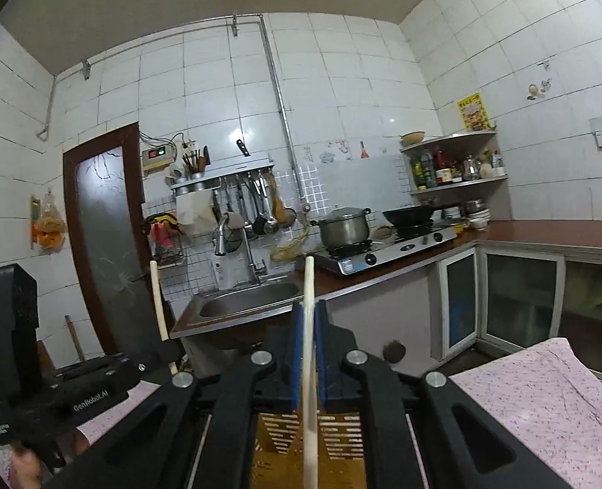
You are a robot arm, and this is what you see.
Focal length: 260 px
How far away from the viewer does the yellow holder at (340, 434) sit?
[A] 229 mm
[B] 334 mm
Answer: A
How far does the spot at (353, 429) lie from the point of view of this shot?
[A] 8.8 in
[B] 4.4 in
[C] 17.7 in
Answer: A
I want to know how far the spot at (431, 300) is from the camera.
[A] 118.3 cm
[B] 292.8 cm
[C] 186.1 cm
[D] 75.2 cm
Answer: A
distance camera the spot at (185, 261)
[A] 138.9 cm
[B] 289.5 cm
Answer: A
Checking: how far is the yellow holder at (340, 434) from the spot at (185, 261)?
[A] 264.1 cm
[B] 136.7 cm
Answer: B
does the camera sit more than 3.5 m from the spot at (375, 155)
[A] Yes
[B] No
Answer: B
